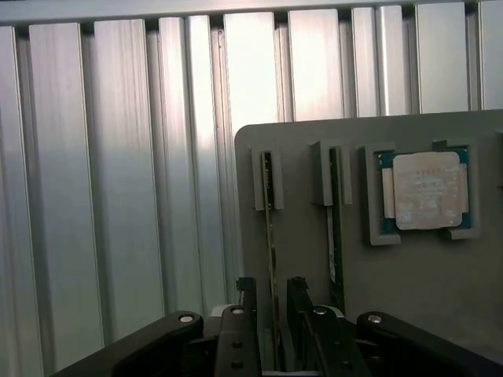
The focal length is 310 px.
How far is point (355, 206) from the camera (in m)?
0.184
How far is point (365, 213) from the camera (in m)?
0.182
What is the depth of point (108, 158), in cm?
19.2
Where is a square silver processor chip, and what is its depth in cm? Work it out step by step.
Pixel: (425, 192)
Endpoints: (428, 151), (431, 228)
Size in the image = sqrt((431 - 428)**2 + (228 - 151)**2) = 77 px
Physical size ~ 4.4 cm
Distance = focal length * physical size / size in the image = 310 * 4.4 / 77 = 17.7 cm
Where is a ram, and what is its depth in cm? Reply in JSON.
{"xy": [271, 235], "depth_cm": 17.8}
